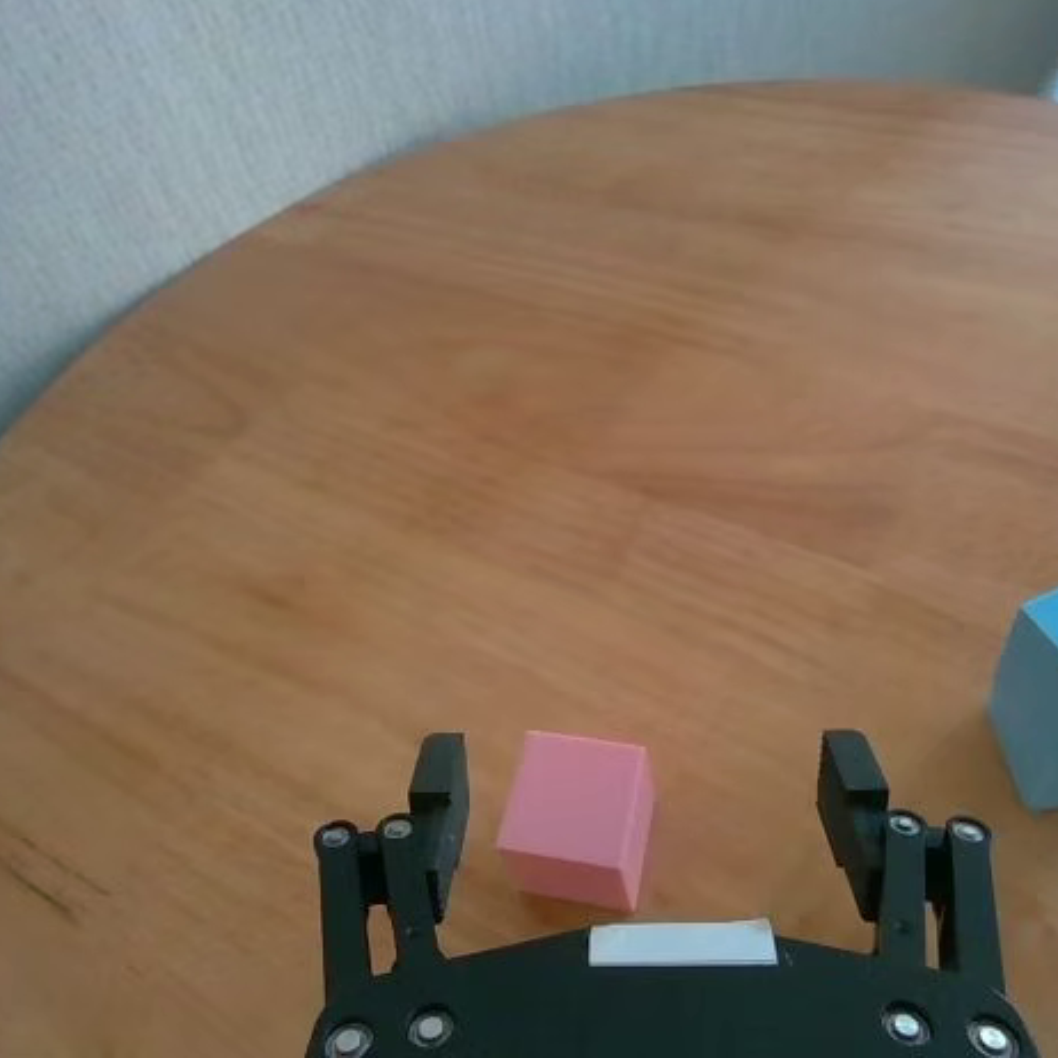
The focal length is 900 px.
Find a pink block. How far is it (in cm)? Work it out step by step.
Position in the image: (575, 816)
Endpoints: (562, 898), (592, 739)
Apparent size = sqrt((592 - 562)^2 + (898 - 739)^2) = 162 px
Real size: about 4.0 cm
Distance = focal length * real size / apparent size = 900 * 4.0 / 162 = 22.2 cm
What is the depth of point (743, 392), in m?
0.33
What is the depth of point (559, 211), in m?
0.43
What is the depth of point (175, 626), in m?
0.30
